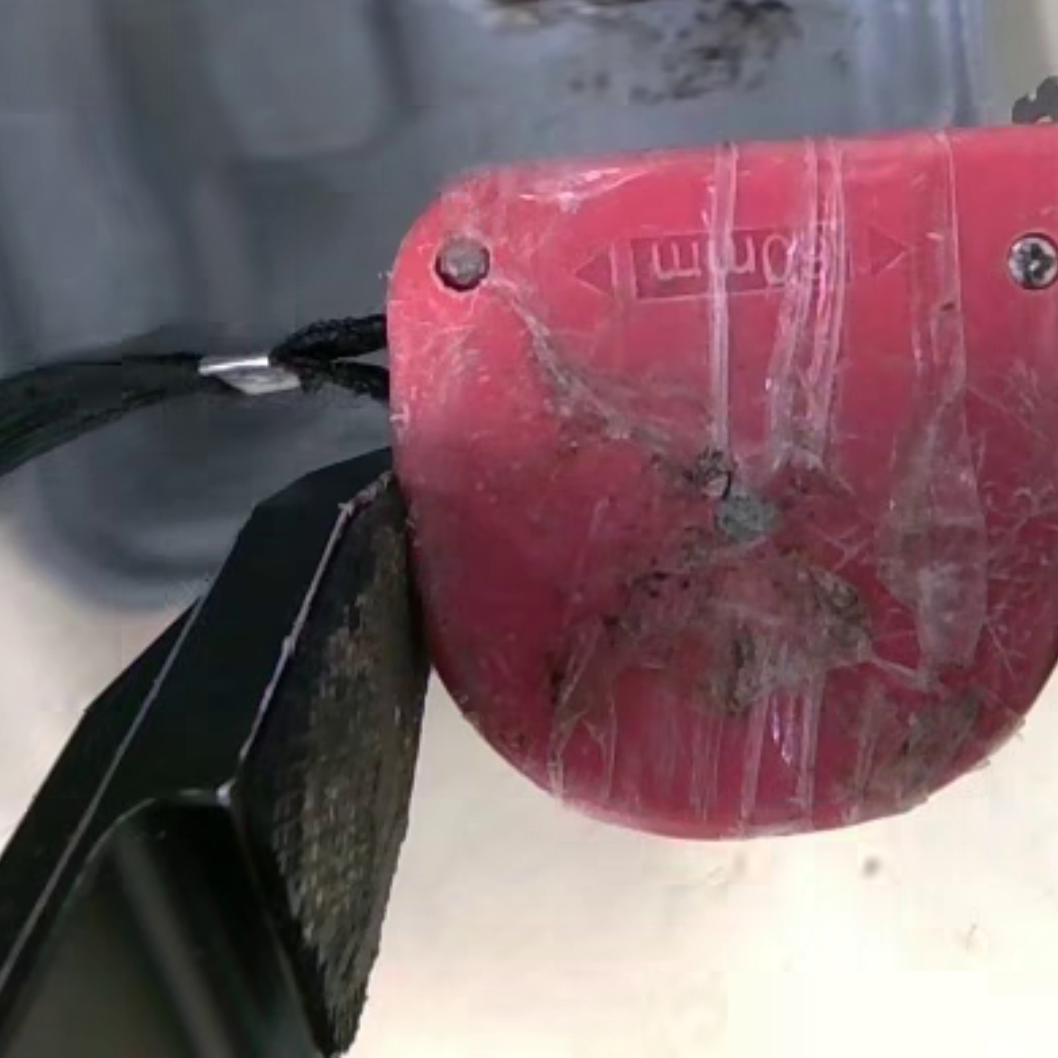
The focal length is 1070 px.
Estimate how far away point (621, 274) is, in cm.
8.3
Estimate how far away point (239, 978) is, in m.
0.061
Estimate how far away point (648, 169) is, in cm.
8.4
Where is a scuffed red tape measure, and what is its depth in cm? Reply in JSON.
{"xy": [745, 450], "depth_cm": 8.5}
